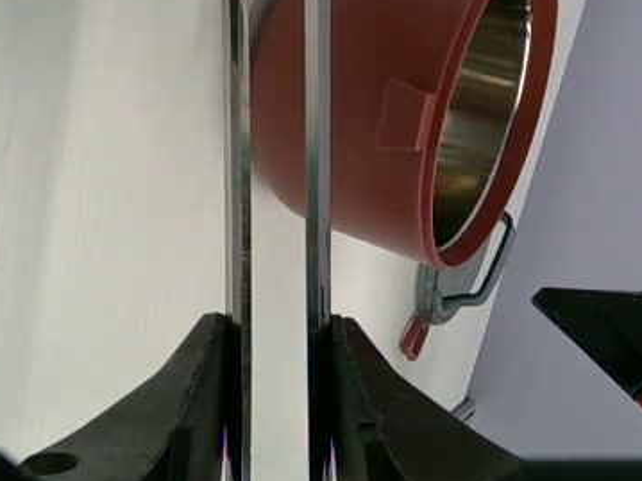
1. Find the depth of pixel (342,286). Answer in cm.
46.7 cm
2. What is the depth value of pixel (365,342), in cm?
12.4 cm
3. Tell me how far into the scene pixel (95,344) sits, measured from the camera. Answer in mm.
275 mm
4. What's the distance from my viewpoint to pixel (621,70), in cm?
85.4 cm
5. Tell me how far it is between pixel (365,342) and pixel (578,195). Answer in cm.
83.0 cm
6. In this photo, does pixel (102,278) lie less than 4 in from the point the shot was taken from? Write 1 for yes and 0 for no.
0
